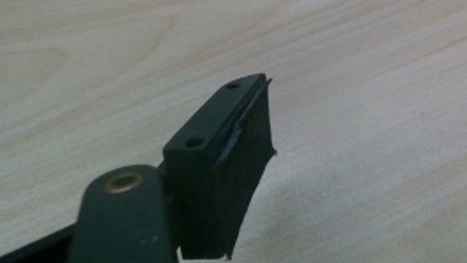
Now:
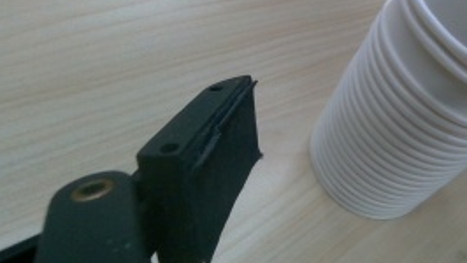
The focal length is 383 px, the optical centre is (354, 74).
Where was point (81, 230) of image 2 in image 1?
on the gripper
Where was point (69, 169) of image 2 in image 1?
out of view
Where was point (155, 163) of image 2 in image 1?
on the gripper
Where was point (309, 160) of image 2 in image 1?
out of view
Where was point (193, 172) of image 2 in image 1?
on the gripper
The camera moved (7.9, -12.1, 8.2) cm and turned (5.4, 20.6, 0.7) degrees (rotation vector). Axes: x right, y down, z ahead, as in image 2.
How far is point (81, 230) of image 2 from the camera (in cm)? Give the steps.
Match in image 1: it moves with the camera, so can't triangulate
Depth by eye ≈ 5.2 cm
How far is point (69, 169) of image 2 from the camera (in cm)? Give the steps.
Match in image 1: out of view, so can't triangulate
Depth by eye ≈ 15.8 cm
